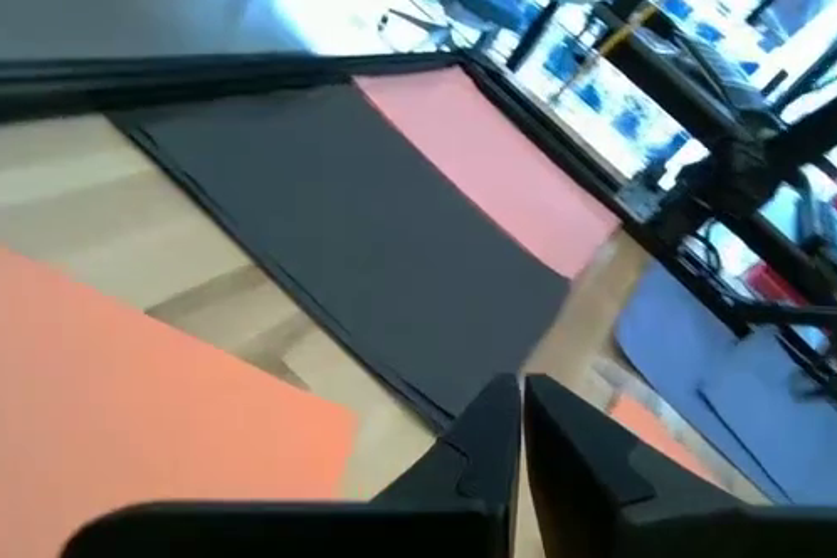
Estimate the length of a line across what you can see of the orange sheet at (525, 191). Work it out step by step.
True span ≈ 30.3 cm
Edge pixels: (404, 76), (593, 256)
Span in pixels = √((593 - 404)² + (256 - 76)²) = 261 px
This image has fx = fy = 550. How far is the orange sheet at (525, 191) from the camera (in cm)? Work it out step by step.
Depth = focal length × true span / span in pixels = 550 × 30.3 / 261 = 63.9 cm
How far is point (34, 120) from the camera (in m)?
0.316
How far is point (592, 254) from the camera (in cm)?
62.2
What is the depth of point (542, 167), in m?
0.700
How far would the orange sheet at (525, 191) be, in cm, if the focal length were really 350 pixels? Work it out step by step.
Depth = focal length × true span / span in pixels = 350 × 30.3 / 261 = 40.6 cm
